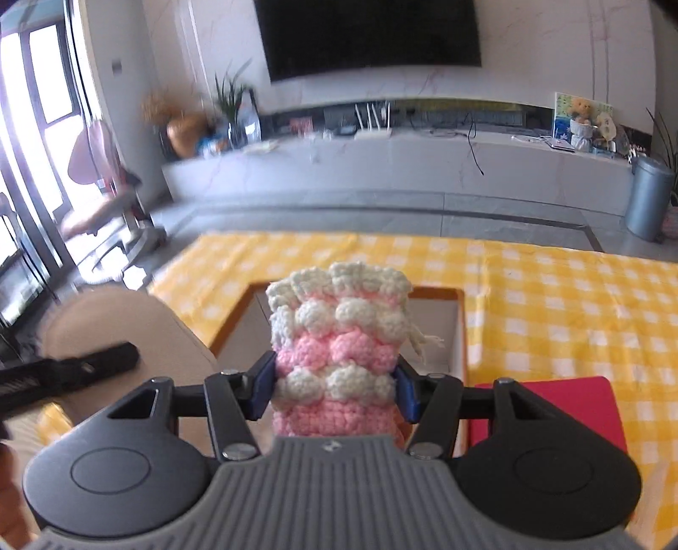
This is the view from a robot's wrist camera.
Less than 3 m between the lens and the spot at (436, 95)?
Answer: Yes.
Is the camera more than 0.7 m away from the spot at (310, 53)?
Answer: Yes.
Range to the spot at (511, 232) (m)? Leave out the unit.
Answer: 1.18
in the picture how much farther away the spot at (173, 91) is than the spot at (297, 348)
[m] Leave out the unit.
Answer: 1.69
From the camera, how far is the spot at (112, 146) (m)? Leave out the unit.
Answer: 1.17
